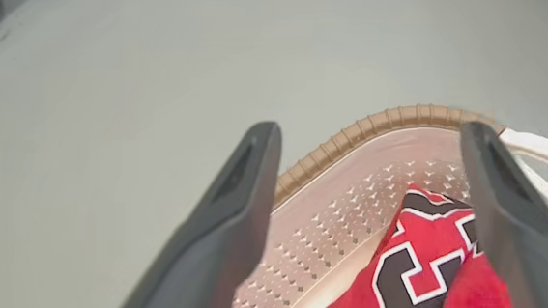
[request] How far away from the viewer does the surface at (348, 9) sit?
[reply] Estimated at 43.8cm.
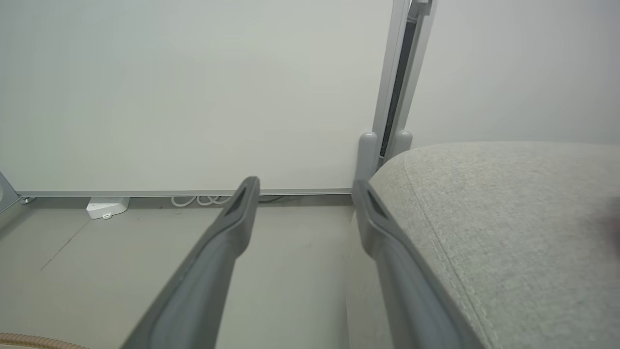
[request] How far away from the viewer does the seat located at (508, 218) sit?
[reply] Estimated at 16.2cm.
